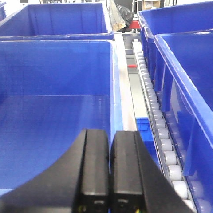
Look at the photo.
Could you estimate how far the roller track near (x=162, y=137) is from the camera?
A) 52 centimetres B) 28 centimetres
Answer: A) 52 centimetres
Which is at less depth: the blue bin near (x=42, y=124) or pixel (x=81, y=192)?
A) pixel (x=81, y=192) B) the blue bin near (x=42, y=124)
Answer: A) pixel (x=81, y=192)
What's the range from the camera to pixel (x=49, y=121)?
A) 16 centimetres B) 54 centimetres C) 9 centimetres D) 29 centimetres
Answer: B) 54 centimetres
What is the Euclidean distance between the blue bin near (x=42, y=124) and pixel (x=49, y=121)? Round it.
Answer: 2 centimetres
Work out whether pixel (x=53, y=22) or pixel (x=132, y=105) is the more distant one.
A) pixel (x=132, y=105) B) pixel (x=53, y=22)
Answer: B) pixel (x=53, y=22)
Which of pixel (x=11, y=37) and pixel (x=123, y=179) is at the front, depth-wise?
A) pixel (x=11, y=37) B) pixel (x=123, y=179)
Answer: B) pixel (x=123, y=179)
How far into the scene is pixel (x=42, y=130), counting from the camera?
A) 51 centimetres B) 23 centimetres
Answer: A) 51 centimetres
